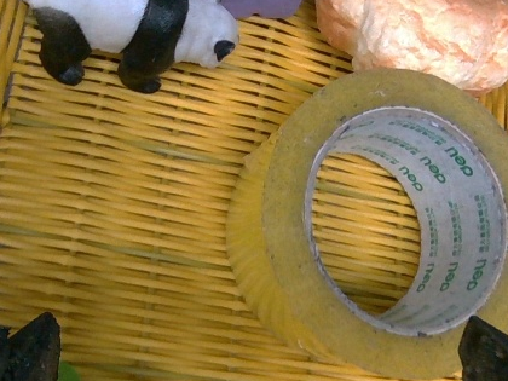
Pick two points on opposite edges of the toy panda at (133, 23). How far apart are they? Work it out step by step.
Actual span ≈ 7.4 cm
Edge pixels: (33, 13), (238, 34)
Span in the image = √((238 − 33)² + (34 − 13)²) = 206 px
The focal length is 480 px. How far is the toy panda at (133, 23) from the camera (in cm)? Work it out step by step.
Depth = focal length × actual span ÷ span in the image = 480 × 7.4 ÷ 206 = 17.2 cm
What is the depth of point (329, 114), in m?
0.164
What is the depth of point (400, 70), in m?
0.173
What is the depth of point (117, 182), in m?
0.194
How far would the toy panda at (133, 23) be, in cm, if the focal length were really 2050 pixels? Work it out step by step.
Depth = focal length × actual span ÷ span in the image = 2050 × 7.4 ÷ 206 = 73.6 cm
